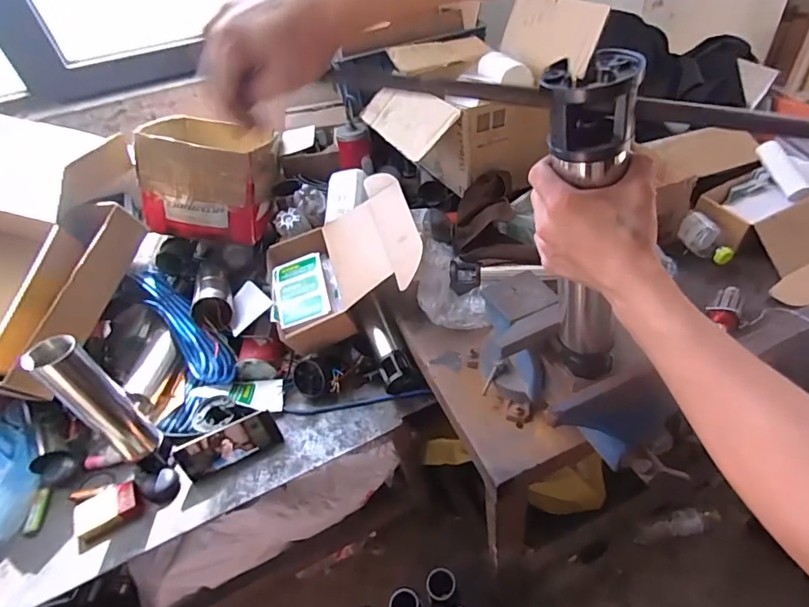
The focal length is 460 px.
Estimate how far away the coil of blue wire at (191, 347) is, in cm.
90.8
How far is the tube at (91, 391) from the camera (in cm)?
72.4
